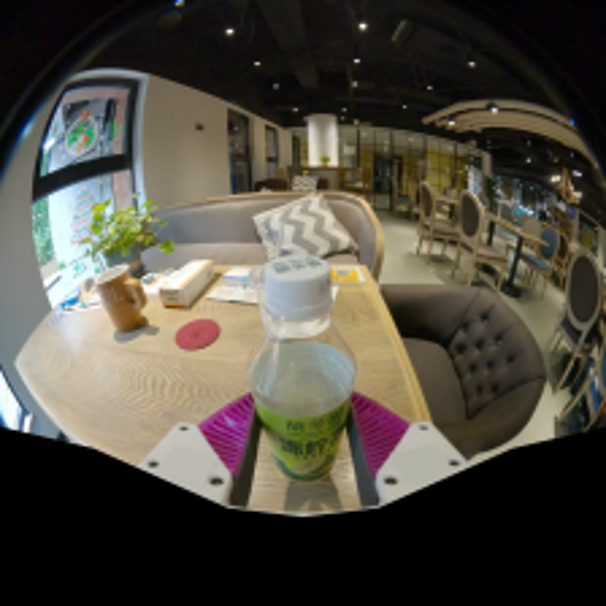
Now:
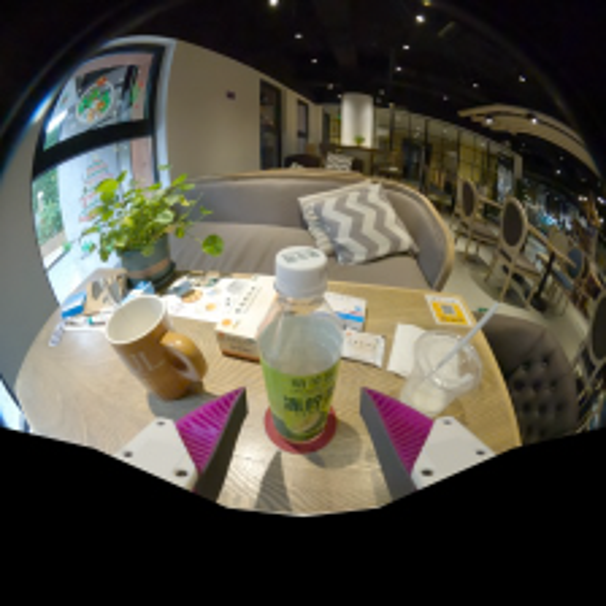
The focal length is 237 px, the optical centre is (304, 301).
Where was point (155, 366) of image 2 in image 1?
[119, 299]
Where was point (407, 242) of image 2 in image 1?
[345, 241]
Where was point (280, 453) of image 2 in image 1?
[179, 350]
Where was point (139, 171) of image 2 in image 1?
[120, 201]
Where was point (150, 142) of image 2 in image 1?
[129, 174]
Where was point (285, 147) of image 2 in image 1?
[255, 173]
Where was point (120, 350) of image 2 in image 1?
[102, 287]
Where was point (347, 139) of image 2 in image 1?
[314, 160]
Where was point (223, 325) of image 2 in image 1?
[162, 285]
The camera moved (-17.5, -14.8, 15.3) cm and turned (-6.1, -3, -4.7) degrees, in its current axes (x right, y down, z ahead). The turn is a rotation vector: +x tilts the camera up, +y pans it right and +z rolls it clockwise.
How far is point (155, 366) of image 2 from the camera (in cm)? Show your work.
Same point in image 1: (119, 299)
Lens distortion: too large to triangulate
Estimated depth ≈ 22.6 cm
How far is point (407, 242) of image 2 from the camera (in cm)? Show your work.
Same point in image 1: (345, 241)
Lens distortion: too large to triangulate
Estimated depth ≈ 105.2 cm
